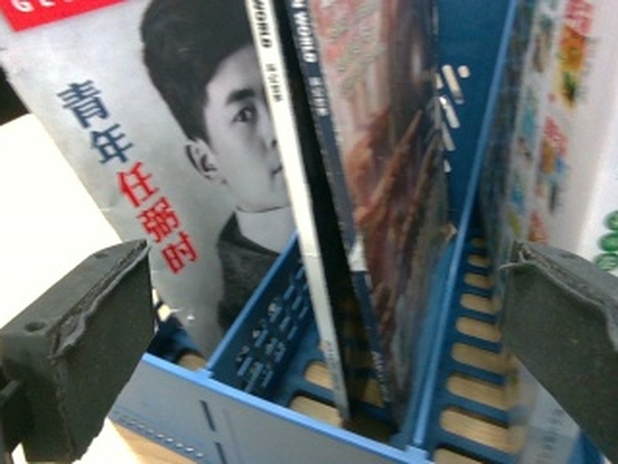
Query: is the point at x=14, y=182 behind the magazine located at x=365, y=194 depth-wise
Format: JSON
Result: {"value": true}
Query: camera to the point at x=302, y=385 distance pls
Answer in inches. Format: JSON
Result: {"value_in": 10.0}
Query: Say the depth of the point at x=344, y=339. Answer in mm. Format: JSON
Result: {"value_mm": 204}
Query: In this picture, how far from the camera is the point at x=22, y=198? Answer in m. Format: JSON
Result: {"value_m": 0.436}
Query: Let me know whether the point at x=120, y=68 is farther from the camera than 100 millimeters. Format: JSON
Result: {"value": true}
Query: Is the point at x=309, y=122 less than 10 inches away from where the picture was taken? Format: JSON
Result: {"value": true}
